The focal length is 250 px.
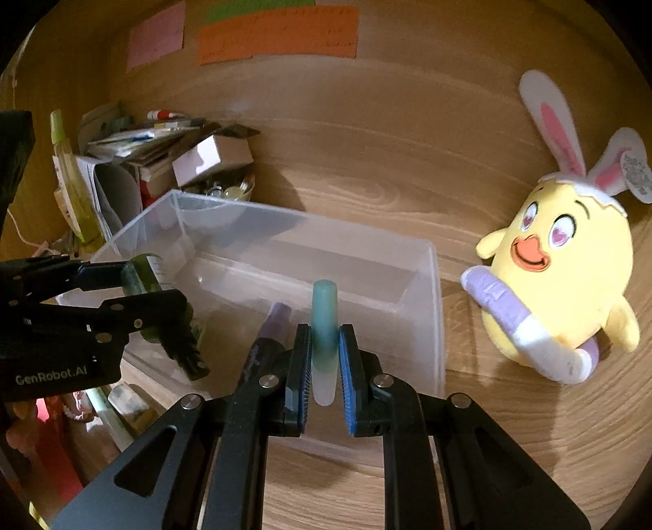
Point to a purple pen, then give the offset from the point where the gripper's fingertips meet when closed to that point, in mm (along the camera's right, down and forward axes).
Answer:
(273, 322), offset (-37, 2, 53)

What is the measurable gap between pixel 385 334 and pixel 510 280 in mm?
119

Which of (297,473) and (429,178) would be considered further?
(429,178)

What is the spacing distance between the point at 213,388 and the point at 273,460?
0.231 ft

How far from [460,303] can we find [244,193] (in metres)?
0.271

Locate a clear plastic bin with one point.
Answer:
(432, 310)

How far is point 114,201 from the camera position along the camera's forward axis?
8.47 inches

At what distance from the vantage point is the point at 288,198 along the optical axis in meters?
0.321

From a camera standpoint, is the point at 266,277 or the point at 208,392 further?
the point at 266,277

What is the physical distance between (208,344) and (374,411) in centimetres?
16.6

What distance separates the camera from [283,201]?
1.070 feet

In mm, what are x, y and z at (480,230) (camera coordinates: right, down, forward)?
(193, -50, 259)

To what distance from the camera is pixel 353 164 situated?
0.877 ft

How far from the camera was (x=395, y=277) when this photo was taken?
0.710 feet

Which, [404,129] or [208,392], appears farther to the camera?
[404,129]

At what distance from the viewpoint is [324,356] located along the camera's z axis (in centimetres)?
11.5

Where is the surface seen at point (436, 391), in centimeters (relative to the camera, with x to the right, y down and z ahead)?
(5.6, 5.8, 10.3)

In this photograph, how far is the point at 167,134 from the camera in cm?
20.9

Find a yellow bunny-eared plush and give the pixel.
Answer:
(562,277)

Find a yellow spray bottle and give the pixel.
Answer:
(71, 179)

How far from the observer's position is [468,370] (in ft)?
0.609
